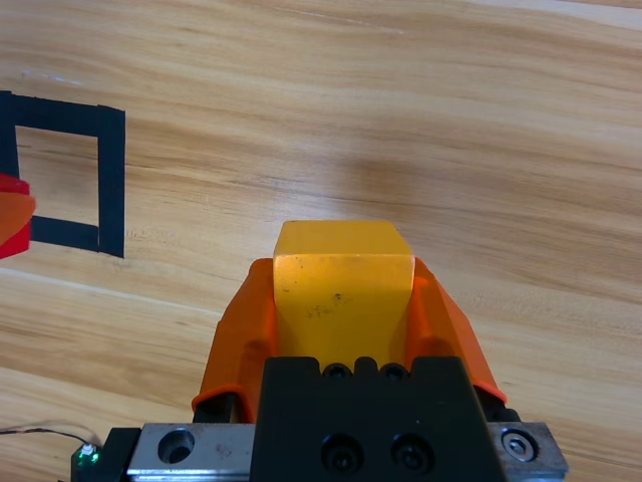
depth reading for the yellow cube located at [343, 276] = 0.116 m.
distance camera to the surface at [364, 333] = 0.122 m.
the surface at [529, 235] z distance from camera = 0.239 m.
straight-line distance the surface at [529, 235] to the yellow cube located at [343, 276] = 0.174 m.
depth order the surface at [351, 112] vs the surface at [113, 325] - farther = The surface at [113, 325].
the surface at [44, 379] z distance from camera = 0.325 m.
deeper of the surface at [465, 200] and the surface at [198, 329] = The surface at [198, 329].
